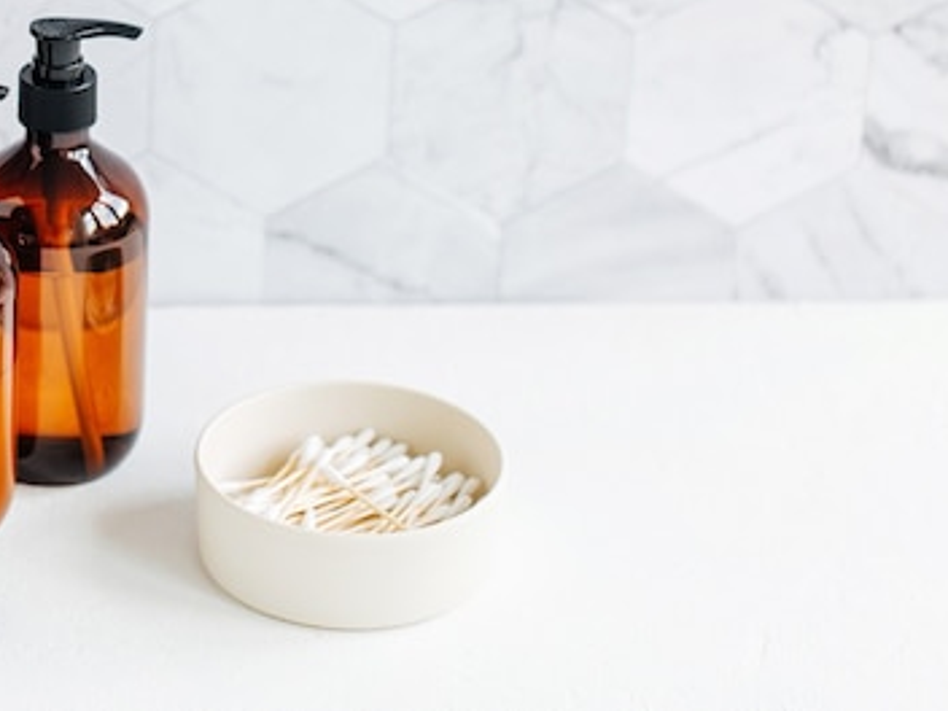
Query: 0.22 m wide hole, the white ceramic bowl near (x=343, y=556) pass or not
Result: Yes
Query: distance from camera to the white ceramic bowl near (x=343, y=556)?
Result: Roughly 1.43 m
